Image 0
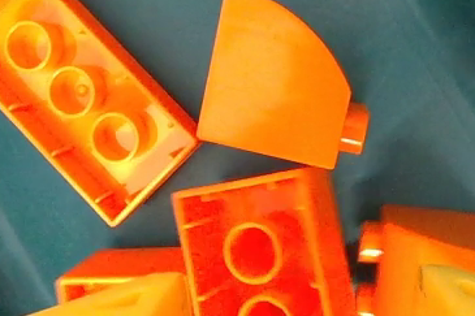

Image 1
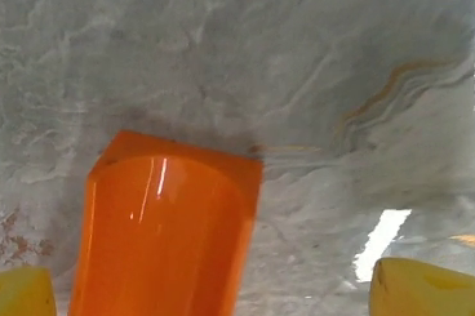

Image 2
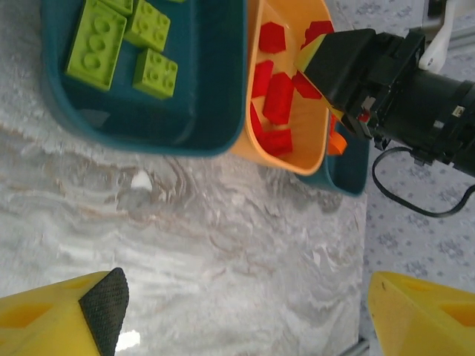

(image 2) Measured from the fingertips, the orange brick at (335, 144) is 449 millimeters away.
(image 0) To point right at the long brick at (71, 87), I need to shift 58 millimeters to the left and 19 millimeters up.
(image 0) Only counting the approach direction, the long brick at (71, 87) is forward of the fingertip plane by 50 millimeters.
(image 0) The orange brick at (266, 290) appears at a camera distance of 101 millimeters.
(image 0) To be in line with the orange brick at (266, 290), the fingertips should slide 7 millimeters to the left.
